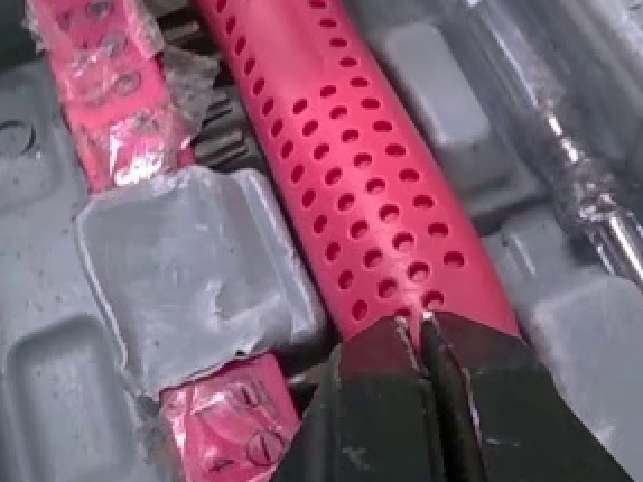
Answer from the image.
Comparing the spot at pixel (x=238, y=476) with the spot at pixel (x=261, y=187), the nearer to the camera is the spot at pixel (x=238, y=476).
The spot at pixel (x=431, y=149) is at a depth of 14 cm.
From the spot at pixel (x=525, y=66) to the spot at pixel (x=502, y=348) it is 6 cm.
